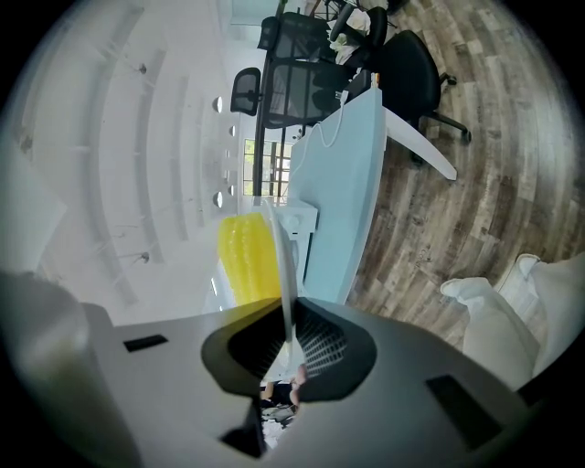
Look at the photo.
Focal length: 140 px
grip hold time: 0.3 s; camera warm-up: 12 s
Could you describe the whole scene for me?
This is a bright indoor room seen sideways through a wide-angle lens, with a white ceiling and a wood-look floor. Gripper jaws in the foreground hold a thin white object with something bumpy and yellow against it. Beyond them are a pale blue-white table and several black office chairs.
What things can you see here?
I can see gripper jaws holding a thin white object, a bumpy yellow item, a pale table, black office chairs and a wood-look floor.
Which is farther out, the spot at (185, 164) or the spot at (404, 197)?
The spot at (185, 164)
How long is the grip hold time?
The grip hold time is 0.3 s.
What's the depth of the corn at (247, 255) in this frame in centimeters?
10.3 cm
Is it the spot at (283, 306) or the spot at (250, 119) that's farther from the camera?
The spot at (250, 119)
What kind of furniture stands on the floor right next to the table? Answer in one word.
Chair
